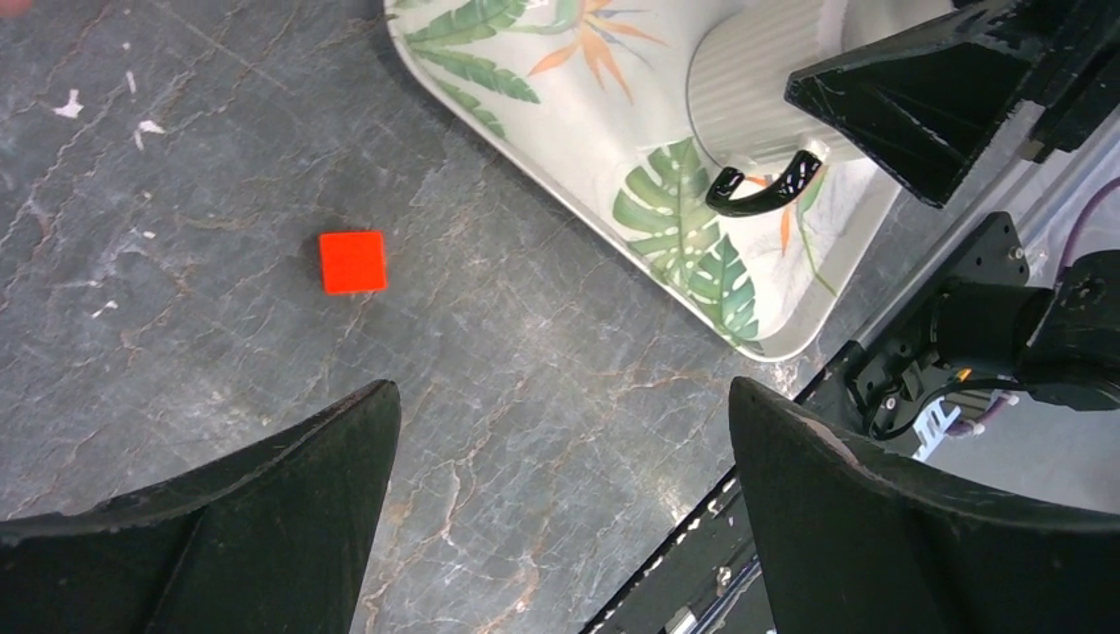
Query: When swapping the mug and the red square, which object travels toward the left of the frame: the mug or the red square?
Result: the mug
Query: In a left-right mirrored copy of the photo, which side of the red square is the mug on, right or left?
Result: left
